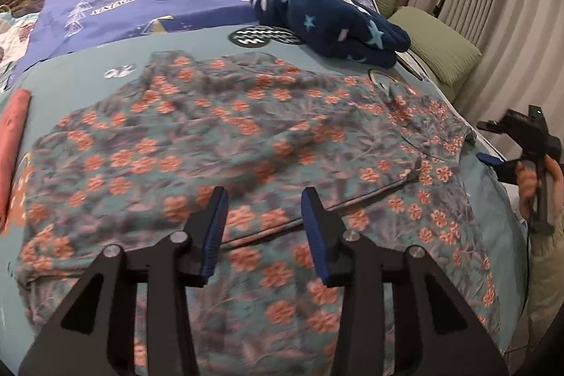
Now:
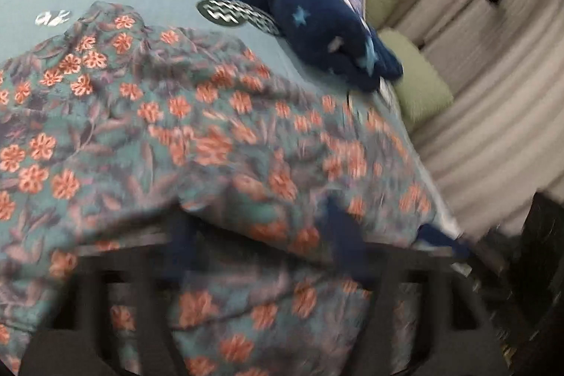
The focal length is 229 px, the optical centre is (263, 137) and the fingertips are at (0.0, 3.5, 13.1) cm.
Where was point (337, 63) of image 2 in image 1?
[352, 49]
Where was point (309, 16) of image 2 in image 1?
[314, 20]
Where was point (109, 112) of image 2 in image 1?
[191, 117]
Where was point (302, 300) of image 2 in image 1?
[356, 218]
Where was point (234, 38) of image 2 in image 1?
[265, 54]
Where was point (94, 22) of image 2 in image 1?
[158, 66]
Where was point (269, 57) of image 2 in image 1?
[295, 60]
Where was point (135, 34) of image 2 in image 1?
[192, 67]
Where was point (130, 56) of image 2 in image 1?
[195, 81]
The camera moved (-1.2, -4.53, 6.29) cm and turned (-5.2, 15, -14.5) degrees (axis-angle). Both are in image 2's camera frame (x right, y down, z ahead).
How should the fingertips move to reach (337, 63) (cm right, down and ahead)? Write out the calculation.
Match in image 1: (352, 49)
Lens distortion: too large to triangulate
Depth ≈ 29.8 cm
Right of the camera ≈ 10.4 cm
Down from the camera ≈ -10.4 cm
From the fingertips = (right, down, depth) - fingertips = (10.4, -10.4, 29.8) - (0.0, 3.5, 13.1) = (10.4, -13.9, 16.7) cm
Would closing now pinch that exact spot? no
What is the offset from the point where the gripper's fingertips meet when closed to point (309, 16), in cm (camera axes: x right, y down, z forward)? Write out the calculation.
Match in image 1: (314, 20)
Lens distortion: too large to triangulate
Depth ≈ 25.6 cm
Right of the camera ≈ 5.7 cm
Down from the camera ≈ -15.1 cm
From the fingertips = (right, down, depth) - fingertips = (5.7, -15.1, 25.6) - (0.0, 3.5, 13.1) = (5.7, -18.6, 12.5) cm
Would closing now pinch that exact spot? no
